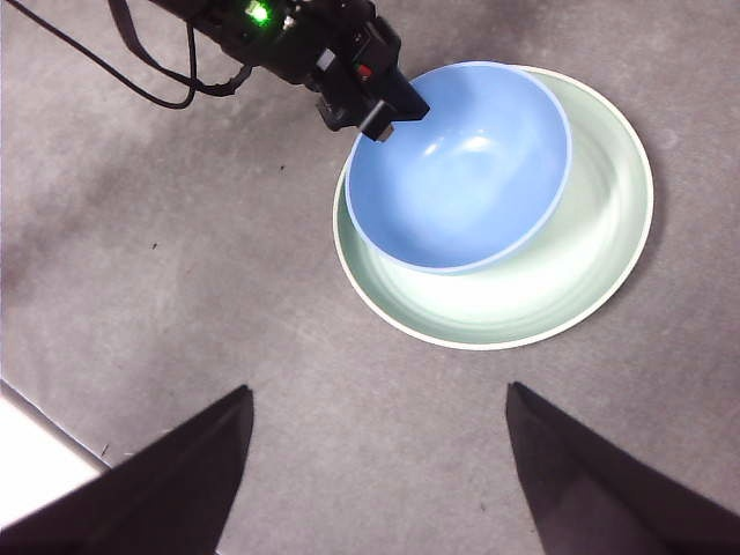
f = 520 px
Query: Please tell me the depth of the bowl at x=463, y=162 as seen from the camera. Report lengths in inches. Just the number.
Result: 14.6
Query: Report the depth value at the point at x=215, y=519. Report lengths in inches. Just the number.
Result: 4.0
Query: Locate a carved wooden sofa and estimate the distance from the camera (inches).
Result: Not in frame.
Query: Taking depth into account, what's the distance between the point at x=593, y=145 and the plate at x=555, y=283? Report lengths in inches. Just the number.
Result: 3.8
